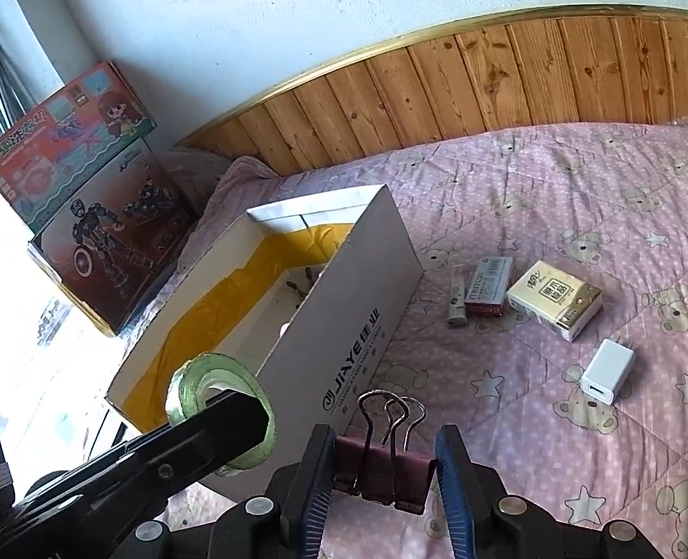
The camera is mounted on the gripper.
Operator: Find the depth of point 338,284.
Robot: 0.30 m
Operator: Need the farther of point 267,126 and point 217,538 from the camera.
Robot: Point 267,126
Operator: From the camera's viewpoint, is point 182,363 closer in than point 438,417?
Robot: No
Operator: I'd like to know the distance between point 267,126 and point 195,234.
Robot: 0.31 m
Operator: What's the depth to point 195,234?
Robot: 0.88 m
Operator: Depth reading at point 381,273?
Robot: 0.35 m
